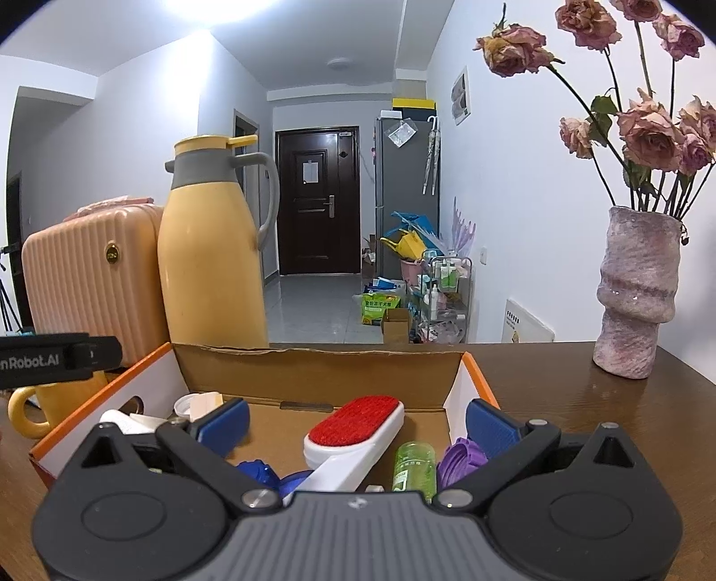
If I'm looking through this camera, how far away is the spot at pixel 314,228?

About 436 centimetres

If I'm looking through this camera, how far away is the spot at pixel 285,330?

About 276 centimetres

If I'm looking through this camera, how far away is the spot at pixel 278,502?

About 6 centimetres

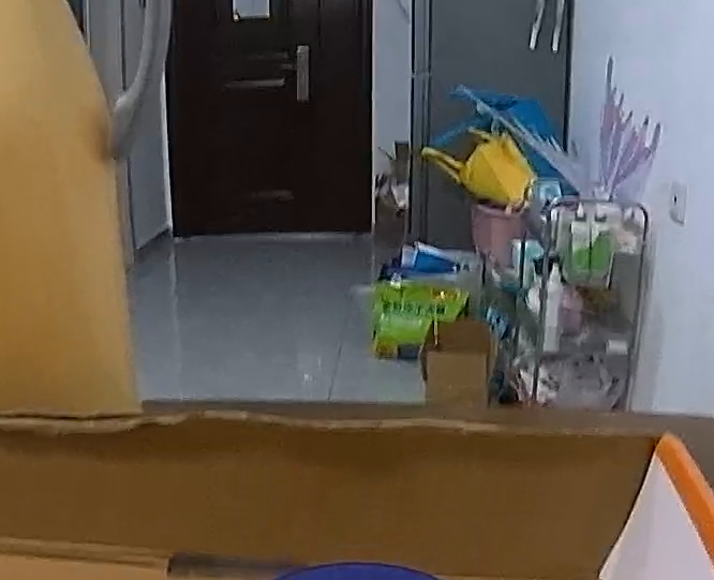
If I'm looking through this camera, how far away is the spot at pixel 696,576?

About 21 centimetres

If I'm looking through this camera, how far away is the spot at pixel 253,232?

About 460 centimetres

If I'm looking through this camera, how far away is the spot at pixel 487,464?

About 28 centimetres

